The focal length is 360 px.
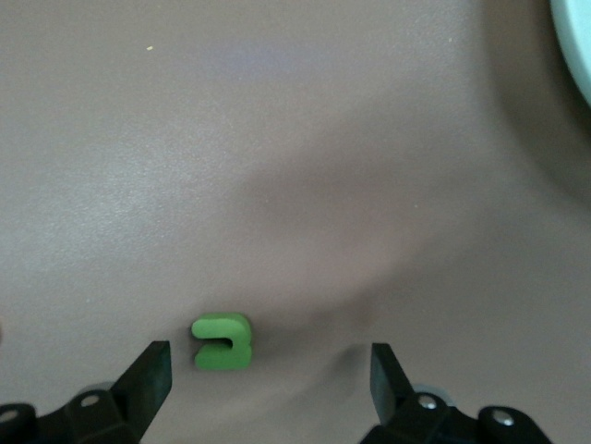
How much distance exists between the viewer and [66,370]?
0.164m

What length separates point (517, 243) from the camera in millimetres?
155

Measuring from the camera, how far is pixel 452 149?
0.150 metres

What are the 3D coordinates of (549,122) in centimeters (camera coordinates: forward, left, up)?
(14.8, -10.5, 4.2)

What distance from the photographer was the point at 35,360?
0.163m

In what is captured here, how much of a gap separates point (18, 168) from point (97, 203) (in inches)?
1.44

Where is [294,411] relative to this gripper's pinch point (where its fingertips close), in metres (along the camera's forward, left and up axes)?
(0.001, -0.009, -0.027)

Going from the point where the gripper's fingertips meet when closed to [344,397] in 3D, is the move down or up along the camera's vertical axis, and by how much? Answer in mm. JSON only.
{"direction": "down", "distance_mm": 20}

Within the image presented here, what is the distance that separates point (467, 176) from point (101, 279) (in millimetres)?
166

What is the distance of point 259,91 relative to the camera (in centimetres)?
14.8

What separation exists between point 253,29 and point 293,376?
151mm

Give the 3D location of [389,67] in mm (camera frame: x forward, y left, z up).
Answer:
(147, -38, 64)

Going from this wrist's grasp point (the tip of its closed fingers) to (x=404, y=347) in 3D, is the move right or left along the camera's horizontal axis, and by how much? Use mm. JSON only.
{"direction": "right", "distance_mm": 59}

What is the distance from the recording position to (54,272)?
0.158 m

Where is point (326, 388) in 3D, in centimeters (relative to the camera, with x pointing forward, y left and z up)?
(16.4, -1.3, -7.6)

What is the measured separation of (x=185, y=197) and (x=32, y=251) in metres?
0.073

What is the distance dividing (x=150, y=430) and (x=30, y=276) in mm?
90

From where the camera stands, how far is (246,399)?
0.540 feet

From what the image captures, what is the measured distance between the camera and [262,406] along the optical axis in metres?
0.165

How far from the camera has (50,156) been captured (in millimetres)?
152

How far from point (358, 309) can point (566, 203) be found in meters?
0.100

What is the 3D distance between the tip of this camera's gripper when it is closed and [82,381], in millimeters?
90
